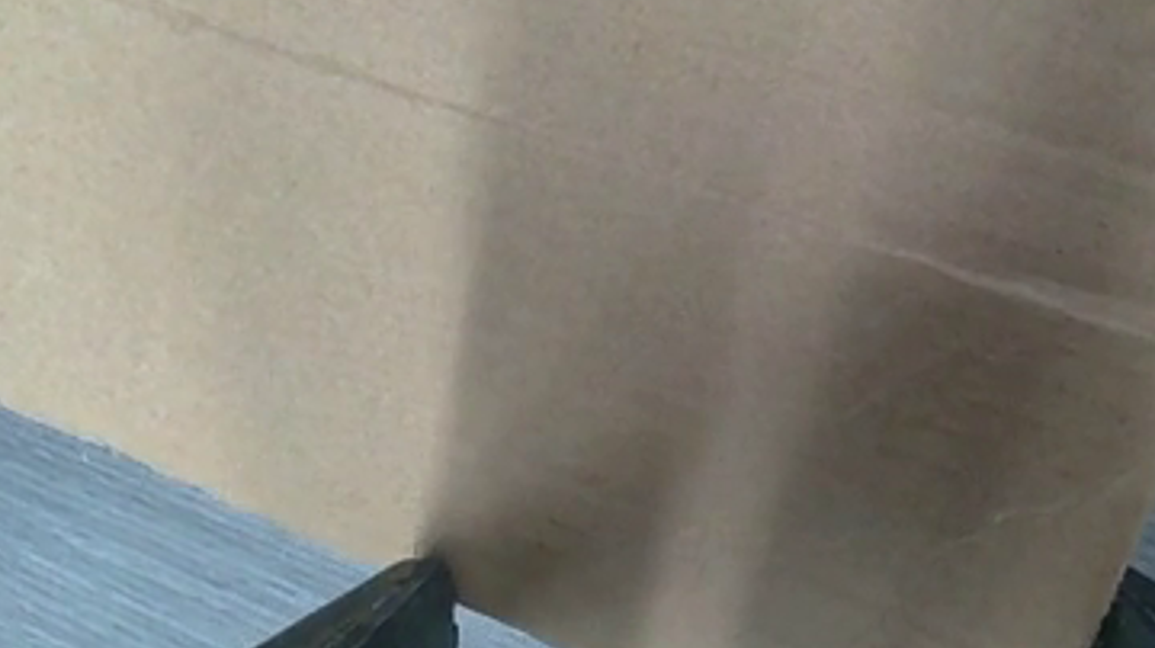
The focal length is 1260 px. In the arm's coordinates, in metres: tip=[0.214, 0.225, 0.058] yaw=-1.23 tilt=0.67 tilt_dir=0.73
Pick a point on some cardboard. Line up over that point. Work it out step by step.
Cardboard: pixel (678, 136)
Going straight down, the gripper lands at: (747, 576)
Gap right in the image ≈ -0.001 m
Gap up in the image ≈ 0.051 m
Image right, in the arm's axes = (cos(yaw), sin(yaw)) = (cos(-1.23), sin(-1.23)) = (0.334, -0.942)
Image up, in the arm's axes = (-sin(yaw), cos(yaw)) = (0.942, 0.334)
Move = gap right · image right + gap up · image up = -0.001 · (0.334, -0.942) + 0.051 · (0.942, 0.334) = (0.048, 0.018) m
Target = tip + move = (0.214, 0.225) + (0.048, 0.018) = (0.262, 0.243) m
Length of the move = √(0.048² + 0.018²) = 0.051 m
Lined up to begin with (within 0.02 m)? 0.051 ≥ 0.02, so no
